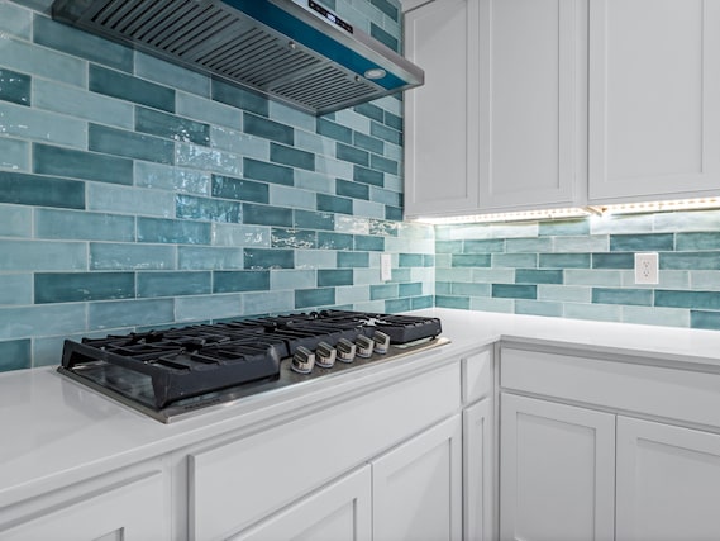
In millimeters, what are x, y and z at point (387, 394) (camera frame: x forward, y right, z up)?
(1088, 67, -300)

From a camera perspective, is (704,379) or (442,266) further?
(442,266)

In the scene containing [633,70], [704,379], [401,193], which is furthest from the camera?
[401,193]

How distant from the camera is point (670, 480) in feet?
4.16

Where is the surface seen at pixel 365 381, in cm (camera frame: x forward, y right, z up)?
(96, 1, -24)

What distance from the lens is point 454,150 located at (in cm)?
201

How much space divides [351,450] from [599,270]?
56.5 inches

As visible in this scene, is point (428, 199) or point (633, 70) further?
point (428, 199)

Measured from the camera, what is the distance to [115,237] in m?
1.16

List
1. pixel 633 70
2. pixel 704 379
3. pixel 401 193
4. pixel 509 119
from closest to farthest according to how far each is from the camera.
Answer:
pixel 704 379, pixel 633 70, pixel 509 119, pixel 401 193

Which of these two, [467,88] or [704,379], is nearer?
[704,379]

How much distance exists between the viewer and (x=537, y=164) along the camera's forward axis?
5.84 feet

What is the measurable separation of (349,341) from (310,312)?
0.57m

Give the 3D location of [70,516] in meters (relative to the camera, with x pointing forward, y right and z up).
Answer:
(0.56, -0.36, -0.31)

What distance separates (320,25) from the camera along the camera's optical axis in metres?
1.07

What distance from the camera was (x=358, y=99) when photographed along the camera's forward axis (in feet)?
5.12

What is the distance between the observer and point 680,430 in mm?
1251

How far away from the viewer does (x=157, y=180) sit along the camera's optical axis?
1.25 meters

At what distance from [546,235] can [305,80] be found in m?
1.27

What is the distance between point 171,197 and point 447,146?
4.10 feet

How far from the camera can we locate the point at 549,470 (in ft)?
4.86

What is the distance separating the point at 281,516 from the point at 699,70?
177 cm

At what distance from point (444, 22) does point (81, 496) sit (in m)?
2.16
